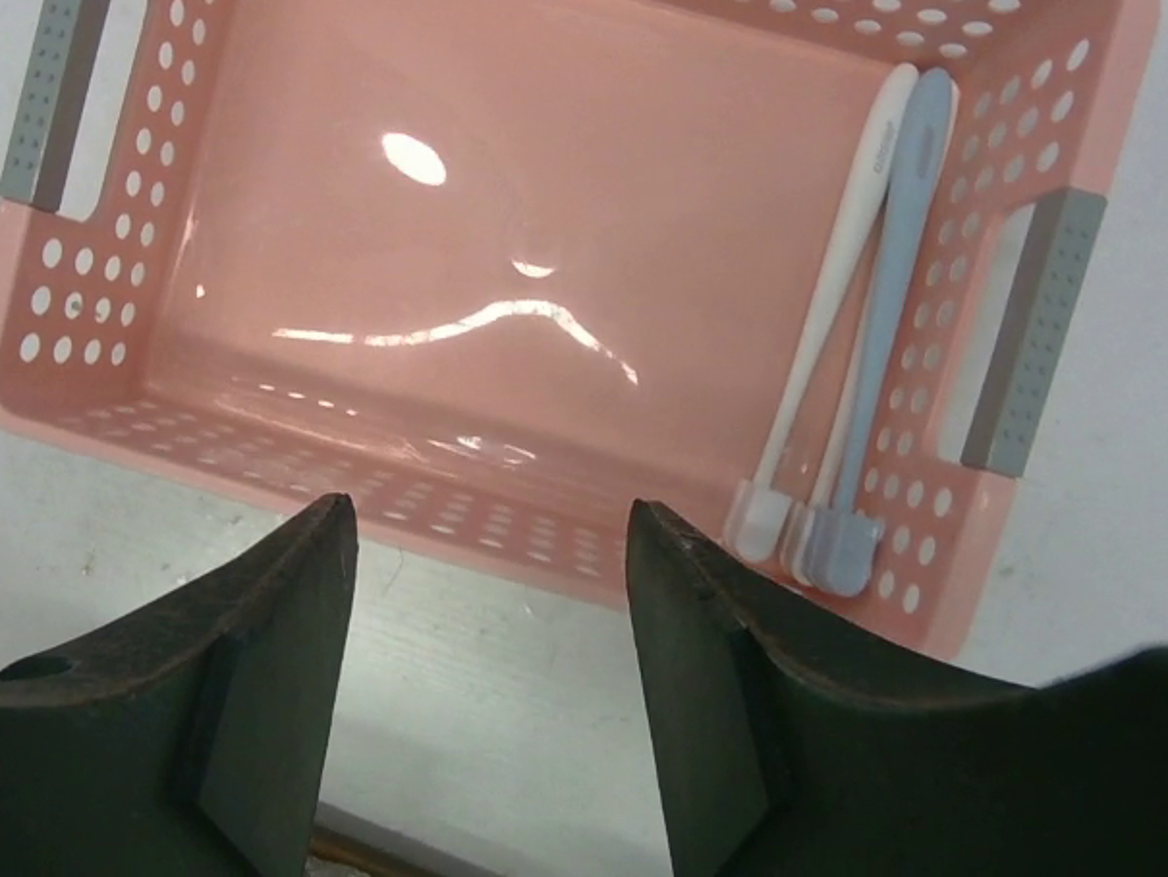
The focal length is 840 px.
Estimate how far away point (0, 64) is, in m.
0.321
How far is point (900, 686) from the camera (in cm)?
6.7
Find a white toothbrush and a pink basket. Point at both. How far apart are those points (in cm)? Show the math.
White toothbrush: pixel (759, 510), depth ≈ 29.0 cm
Pink basket: pixel (423, 288), depth ≈ 31.5 cm
Difference across the image ≈ 14.3 cm
Depth difference = 31.5 − 29.0 = 2.5 cm
Distance = √(difference across the image² + depth difference²) = √(14.3² + 2.5²) = 14.5 cm
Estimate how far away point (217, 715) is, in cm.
7.5
